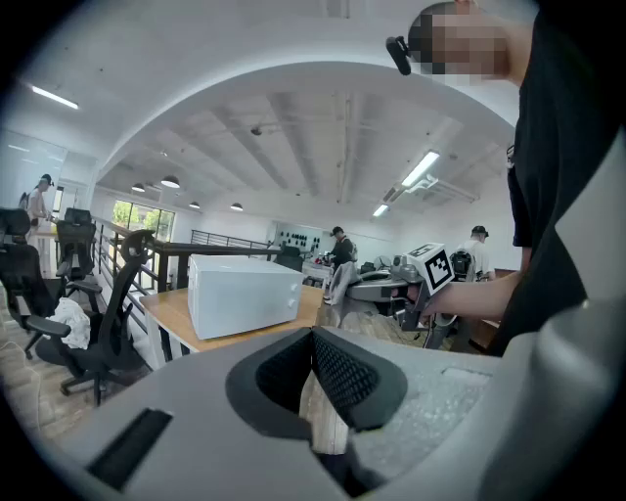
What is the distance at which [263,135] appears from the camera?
9.380ft

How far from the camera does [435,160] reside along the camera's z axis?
68.53 inches

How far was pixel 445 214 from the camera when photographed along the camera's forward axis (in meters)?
3.16

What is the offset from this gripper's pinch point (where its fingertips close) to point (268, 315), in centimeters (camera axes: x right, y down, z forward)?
(-19.4, 21.5, 48.4)

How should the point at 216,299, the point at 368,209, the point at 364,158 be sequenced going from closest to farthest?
the point at 216,299
the point at 364,158
the point at 368,209

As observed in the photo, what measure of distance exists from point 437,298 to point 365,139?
11.172ft

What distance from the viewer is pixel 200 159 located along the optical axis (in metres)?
3.65

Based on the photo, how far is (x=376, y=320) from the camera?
2745 mm

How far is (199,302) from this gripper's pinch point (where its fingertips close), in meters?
0.46

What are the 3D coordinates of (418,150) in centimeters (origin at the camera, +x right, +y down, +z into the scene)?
(211.3, -205.2, 224.8)

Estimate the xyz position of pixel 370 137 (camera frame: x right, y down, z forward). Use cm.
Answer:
(114.5, -228.3, 239.8)

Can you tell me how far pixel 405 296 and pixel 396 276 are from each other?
4.0 cm

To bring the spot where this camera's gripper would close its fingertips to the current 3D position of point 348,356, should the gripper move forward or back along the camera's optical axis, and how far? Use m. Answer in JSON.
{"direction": "back", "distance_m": 0.042}

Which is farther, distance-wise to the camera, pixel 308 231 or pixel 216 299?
pixel 308 231

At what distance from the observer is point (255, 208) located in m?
5.32

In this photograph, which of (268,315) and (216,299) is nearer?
(216,299)

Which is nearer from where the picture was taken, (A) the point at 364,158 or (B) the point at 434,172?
(B) the point at 434,172

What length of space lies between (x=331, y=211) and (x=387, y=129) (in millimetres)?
3272

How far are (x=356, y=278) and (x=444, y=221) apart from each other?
4.63m

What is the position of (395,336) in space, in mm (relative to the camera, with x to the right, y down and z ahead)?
(1409, 1412, 2131)

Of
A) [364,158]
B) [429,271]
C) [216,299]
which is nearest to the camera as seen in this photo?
[429,271]

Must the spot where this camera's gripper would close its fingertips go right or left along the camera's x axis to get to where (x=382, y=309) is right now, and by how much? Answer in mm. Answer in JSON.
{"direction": "right", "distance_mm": 125}

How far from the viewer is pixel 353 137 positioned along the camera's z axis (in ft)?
7.88

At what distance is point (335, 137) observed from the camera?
2.63 m

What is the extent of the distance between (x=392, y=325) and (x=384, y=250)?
2934 mm

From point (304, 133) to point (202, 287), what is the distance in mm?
3526

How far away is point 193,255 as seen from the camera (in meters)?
0.55
